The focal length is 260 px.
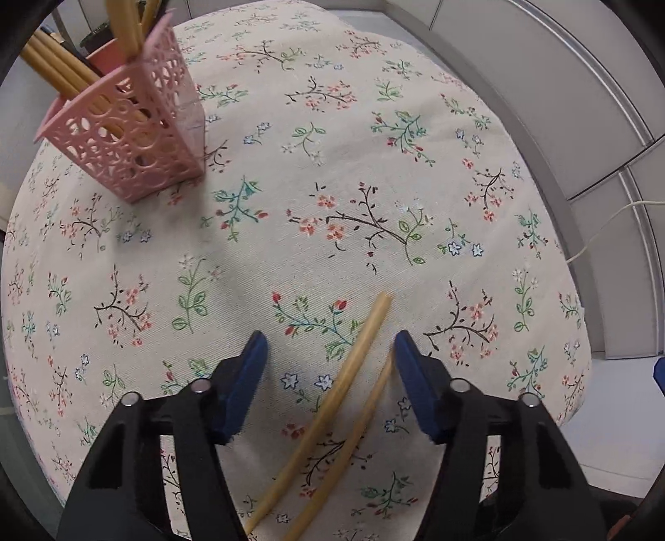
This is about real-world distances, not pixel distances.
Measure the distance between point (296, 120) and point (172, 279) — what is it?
5.36 inches

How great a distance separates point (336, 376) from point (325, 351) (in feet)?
0.05

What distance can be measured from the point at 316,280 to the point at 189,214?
0.09 metres

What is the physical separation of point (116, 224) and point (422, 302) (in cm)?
21.5

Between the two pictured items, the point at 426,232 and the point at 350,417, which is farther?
the point at 426,232

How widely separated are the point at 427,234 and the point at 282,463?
16.1cm

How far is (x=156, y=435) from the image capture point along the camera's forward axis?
60 millimetres

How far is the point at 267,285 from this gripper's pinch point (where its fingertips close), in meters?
0.04

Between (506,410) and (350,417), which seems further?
(350,417)

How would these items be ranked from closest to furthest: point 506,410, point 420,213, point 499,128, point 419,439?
1. point 506,410
2. point 419,439
3. point 420,213
4. point 499,128

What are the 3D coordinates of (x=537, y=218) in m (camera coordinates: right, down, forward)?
(0.175, -0.046, 0.163)

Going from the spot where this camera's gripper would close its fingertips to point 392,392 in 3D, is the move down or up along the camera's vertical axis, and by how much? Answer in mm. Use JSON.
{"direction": "down", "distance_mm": 31}

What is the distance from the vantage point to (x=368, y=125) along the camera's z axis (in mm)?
162

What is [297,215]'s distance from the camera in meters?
0.14

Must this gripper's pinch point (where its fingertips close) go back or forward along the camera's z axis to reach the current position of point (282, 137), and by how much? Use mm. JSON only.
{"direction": "forward", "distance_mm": 25}

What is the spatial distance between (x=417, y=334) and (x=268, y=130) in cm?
16.6

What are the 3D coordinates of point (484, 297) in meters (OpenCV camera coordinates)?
(0.098, 0.016, 0.144)

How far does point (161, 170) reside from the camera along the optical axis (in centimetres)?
12.5

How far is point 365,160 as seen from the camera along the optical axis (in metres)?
0.16

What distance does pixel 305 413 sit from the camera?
0.12m

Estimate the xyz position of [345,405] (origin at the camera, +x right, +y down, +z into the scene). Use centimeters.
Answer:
(0.7, 7.1, 12.4)

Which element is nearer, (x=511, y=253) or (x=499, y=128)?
(x=511, y=253)

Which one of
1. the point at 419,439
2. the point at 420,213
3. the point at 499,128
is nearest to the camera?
the point at 419,439

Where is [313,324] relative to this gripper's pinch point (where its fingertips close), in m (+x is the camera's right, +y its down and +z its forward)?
(-0.010, -0.008, 0.001)

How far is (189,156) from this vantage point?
0.413 feet

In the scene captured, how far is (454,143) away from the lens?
0.553 feet

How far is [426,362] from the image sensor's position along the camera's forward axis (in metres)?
0.10
